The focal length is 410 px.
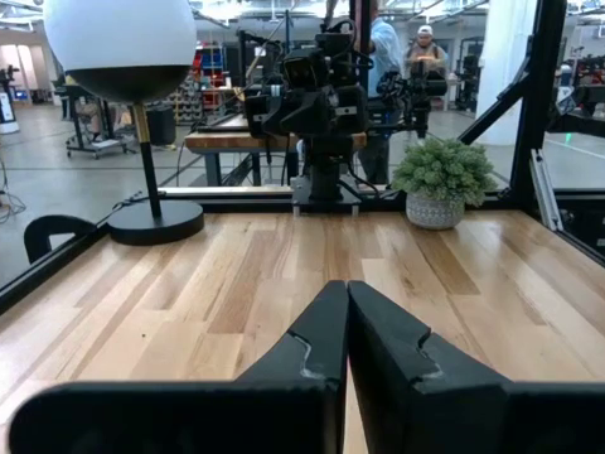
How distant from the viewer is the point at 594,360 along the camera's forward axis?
36.0 cm

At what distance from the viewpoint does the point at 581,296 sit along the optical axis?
1.514 feet

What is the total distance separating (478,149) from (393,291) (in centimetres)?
29.6

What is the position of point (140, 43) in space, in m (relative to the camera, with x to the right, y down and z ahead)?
(-0.217, -0.246, 0.553)

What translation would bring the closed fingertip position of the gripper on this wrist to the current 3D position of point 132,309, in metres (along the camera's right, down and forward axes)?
(-0.208, 0.075, 0.363)

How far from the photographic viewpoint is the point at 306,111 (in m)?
0.573

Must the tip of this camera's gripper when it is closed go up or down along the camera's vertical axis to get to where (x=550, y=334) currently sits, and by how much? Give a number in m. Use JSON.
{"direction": "down", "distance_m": 0.089}

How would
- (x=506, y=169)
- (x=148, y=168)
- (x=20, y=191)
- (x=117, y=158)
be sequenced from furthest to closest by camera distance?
(x=117, y=158) > (x=20, y=191) > (x=506, y=169) > (x=148, y=168)

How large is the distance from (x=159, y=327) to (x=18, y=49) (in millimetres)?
6100

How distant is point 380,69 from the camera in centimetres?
63.3

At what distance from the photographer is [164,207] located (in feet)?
2.415

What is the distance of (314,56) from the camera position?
562 millimetres

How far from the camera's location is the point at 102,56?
544 millimetres

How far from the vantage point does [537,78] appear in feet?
2.208

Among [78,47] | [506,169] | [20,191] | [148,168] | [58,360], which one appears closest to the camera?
[58,360]

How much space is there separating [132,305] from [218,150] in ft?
4.591

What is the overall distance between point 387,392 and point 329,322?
0.016 m

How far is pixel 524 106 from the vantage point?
0.694 metres

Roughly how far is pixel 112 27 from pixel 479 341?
1.902 ft

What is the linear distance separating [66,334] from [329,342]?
45.0 cm

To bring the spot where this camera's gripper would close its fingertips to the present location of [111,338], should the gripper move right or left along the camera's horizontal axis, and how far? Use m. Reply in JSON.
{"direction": "left", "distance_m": 0.209}

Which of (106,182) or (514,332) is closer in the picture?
(514,332)

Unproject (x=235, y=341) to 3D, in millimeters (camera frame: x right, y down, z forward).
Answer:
(-67, 115, 411)

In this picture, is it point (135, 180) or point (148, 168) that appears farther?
point (135, 180)

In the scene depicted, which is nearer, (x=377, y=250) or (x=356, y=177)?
(x=377, y=250)

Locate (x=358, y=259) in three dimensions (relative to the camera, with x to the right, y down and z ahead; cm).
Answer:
(8.0, 4.6, 57.9)

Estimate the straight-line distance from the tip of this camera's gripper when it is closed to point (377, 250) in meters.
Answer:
0.506
